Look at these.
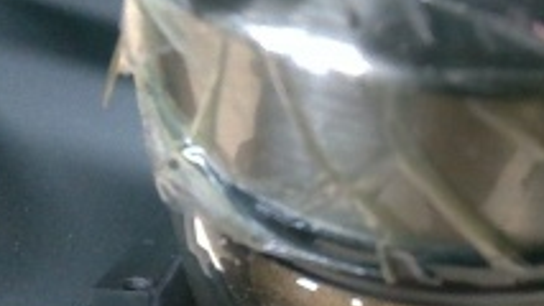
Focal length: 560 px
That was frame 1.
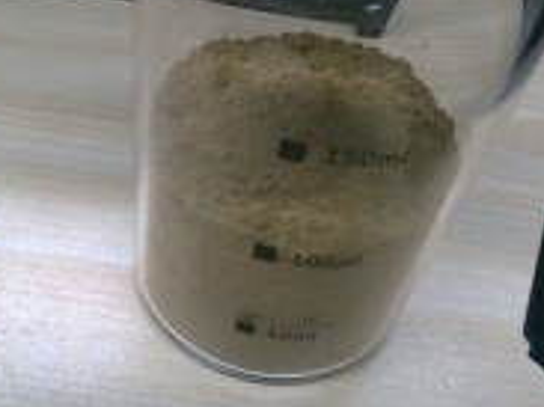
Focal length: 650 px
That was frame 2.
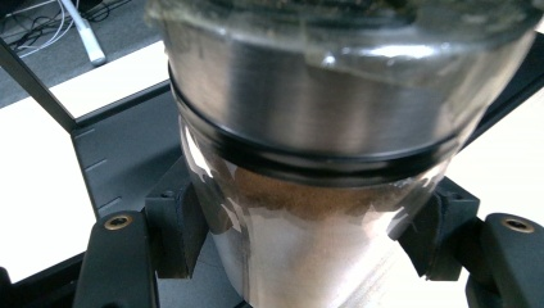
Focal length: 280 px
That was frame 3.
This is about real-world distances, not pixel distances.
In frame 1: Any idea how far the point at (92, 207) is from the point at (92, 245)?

0.017 m

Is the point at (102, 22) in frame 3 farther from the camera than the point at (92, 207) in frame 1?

yes

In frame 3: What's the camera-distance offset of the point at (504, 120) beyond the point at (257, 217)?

0.198 m

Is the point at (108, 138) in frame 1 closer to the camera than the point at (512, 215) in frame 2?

no

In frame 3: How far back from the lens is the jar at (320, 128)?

0.050 m

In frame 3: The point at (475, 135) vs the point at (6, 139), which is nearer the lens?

the point at (475, 135)

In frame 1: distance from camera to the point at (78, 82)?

0.271 m

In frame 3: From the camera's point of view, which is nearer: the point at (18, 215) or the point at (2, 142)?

the point at (18, 215)

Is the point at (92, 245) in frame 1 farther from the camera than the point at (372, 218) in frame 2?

yes

